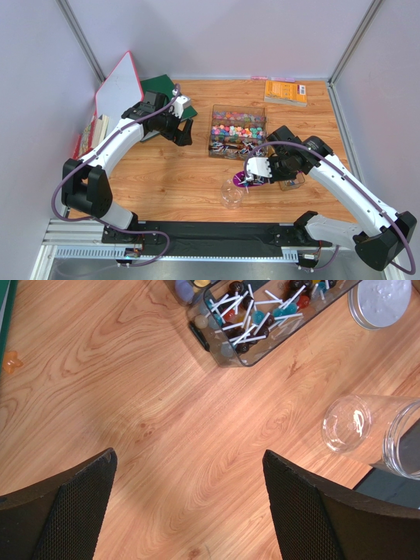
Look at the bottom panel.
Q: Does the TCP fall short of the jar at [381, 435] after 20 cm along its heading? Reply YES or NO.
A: NO
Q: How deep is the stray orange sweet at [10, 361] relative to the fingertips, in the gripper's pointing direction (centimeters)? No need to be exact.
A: The stray orange sweet at [10, 361] is 11 cm ahead.
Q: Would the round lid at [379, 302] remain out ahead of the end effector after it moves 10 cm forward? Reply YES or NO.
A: YES
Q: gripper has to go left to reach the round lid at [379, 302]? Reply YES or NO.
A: NO
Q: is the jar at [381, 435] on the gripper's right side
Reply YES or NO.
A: YES
